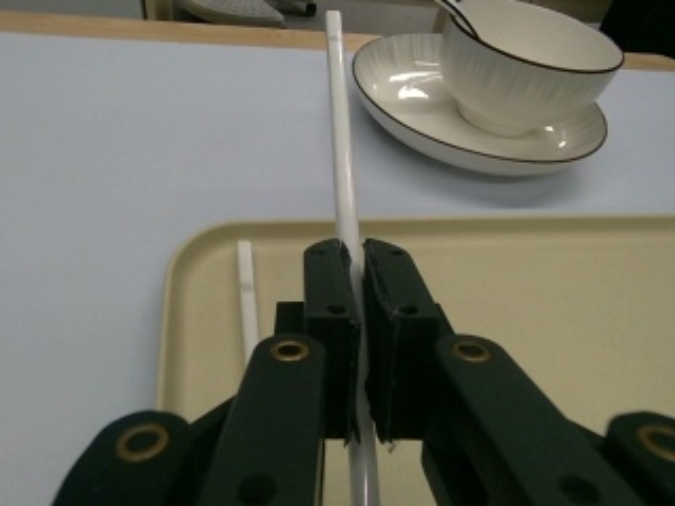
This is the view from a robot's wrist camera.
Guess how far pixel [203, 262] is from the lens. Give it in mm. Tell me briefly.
Along the camera's viewing axis, pixel [203, 262] is 214 millimeters out.

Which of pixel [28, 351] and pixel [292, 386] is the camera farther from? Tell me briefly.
Of pixel [28, 351] and pixel [292, 386], the one farther from the camera is pixel [28, 351].

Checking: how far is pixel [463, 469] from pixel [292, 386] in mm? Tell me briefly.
A straight line from pixel [463, 469] to pixel [292, 386] would be 28 millimeters long.

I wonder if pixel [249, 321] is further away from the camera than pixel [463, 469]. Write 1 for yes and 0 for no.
1

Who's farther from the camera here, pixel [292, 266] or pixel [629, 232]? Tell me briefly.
Between pixel [629, 232] and pixel [292, 266], the one that lies farther from the camera is pixel [629, 232].

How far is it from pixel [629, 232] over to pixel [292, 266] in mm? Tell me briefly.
The 3D distance between pixel [629, 232] and pixel [292, 266] comes to 205 millimeters.

